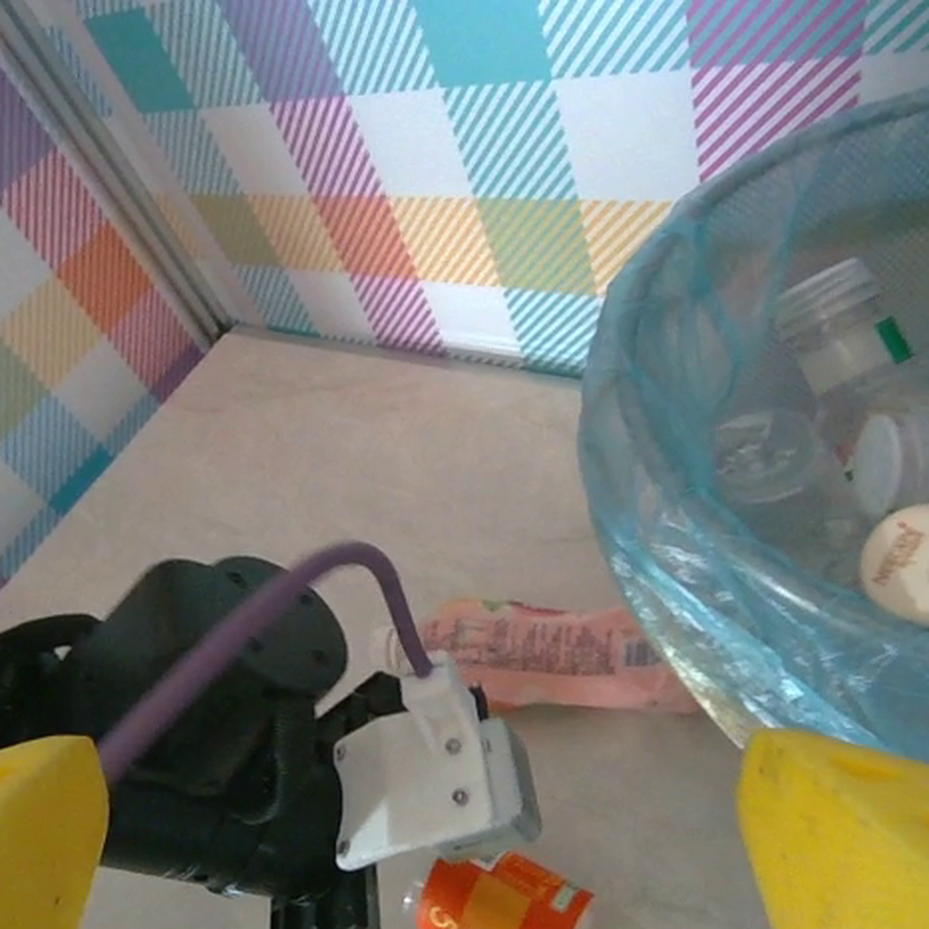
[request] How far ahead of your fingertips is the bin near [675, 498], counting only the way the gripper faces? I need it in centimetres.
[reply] 13.8 cm
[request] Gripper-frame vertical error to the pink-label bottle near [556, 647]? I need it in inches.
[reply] down by 8.6 in
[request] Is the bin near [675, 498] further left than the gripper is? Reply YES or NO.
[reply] NO
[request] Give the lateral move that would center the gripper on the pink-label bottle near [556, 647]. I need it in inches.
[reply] right by 3.4 in
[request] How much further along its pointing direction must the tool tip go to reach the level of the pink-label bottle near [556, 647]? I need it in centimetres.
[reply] 30.3 cm
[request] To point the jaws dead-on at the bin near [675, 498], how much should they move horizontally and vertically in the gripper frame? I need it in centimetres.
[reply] right by 7.8 cm, then down by 3.5 cm
